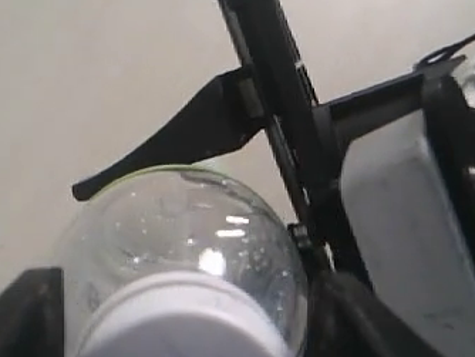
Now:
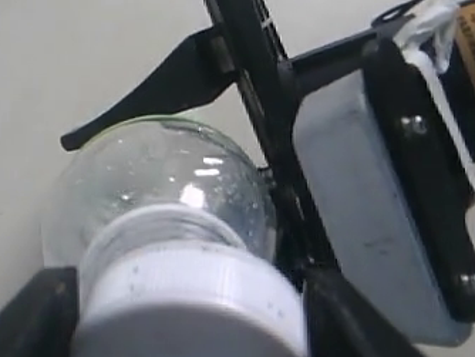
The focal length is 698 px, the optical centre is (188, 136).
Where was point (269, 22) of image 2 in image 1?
[301, 63]
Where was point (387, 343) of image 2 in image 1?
on the gripper
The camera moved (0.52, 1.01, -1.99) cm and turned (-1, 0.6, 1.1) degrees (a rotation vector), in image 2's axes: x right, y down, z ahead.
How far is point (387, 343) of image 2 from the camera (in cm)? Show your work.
In image 1: it moves with the camera, so can't triangulate
Depth ≈ 9.3 cm
